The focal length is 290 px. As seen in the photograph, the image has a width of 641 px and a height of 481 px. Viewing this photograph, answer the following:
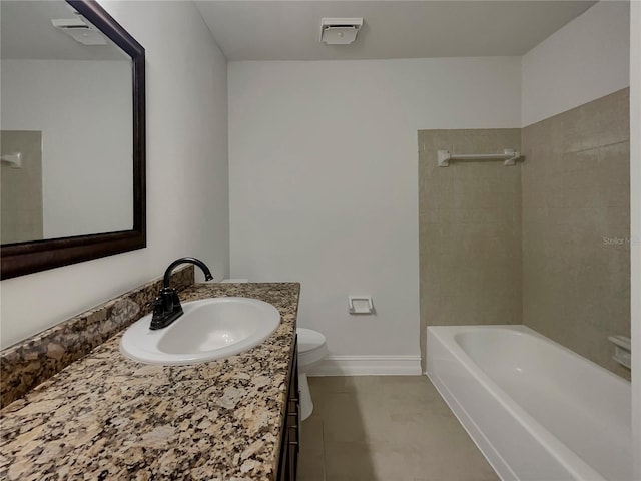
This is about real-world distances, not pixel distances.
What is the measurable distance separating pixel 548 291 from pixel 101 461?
8.22 feet

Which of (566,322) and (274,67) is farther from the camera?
(274,67)

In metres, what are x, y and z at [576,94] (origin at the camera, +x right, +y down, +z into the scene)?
(1.59, -0.90, 1.80)

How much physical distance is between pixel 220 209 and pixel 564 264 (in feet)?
7.71

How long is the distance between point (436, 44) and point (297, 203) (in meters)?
1.50

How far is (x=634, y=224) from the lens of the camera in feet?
2.64

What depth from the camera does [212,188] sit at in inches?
76.5

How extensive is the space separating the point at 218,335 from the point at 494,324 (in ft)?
7.05

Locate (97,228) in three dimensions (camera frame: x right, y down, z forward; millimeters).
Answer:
(-691, -36, 900)

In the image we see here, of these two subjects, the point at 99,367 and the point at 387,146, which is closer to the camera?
the point at 99,367

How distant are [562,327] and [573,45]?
5.89ft

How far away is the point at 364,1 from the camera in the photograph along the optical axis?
1.64 metres

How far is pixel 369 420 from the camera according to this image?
1.78m

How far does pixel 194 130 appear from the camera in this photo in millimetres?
1648

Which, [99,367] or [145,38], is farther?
[145,38]

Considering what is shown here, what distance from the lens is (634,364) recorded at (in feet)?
2.64

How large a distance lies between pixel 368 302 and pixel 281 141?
143cm

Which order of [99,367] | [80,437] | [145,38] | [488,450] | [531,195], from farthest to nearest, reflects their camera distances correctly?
[531,195] → [488,450] → [145,38] → [99,367] → [80,437]

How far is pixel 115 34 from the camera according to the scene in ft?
3.13

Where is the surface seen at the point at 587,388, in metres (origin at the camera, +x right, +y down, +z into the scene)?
(1.55, 0.86, 1.69)

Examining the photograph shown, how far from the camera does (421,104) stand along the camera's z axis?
89.0 inches

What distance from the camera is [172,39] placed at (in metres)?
1.39

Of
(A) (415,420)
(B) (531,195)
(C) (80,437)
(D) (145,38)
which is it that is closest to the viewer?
(C) (80,437)
